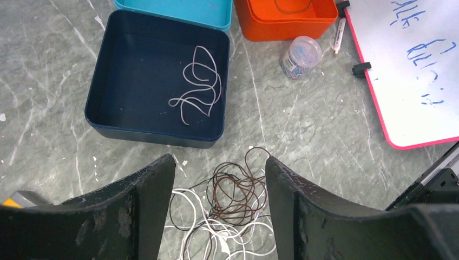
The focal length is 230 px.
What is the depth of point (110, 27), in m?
0.342
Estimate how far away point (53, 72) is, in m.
0.351
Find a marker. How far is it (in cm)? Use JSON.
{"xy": [341, 24], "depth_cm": 51.5}
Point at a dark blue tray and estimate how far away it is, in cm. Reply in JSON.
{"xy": [149, 43], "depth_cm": 39.9}
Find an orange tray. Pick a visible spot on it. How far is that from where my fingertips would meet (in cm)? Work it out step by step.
Where the fingertips would meet: pixel (219, 159), depth ≈ 14.9 cm
Orange tray: pixel (279, 20), depth ≈ 41.3 cm
Ahead = object depth - fingertip depth = 41.3 - 14.9 = 26.4 cm
Right of the fingertips ≈ 9.6 cm
Down from the fingertips ≈ -21.5 cm
Distance = √(ahead² + right² + down²) = √(26.4² + 9.6² + (-21.5)²) = 35.4 cm
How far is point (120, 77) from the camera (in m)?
0.372
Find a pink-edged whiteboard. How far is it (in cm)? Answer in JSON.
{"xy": [405, 30], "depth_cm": 43.1}
